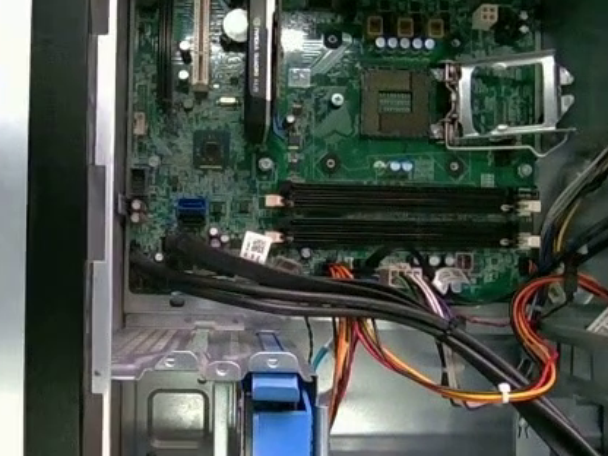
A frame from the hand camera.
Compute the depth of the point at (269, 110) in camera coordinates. I'd estimate 28 cm.
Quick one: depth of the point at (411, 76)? 36 cm, roughly.
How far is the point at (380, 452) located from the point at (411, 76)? About 23 cm.
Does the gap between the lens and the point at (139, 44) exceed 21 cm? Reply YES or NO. YES.
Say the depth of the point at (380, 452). Roughly 36 cm.
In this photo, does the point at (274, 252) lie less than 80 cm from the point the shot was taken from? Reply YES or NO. YES.
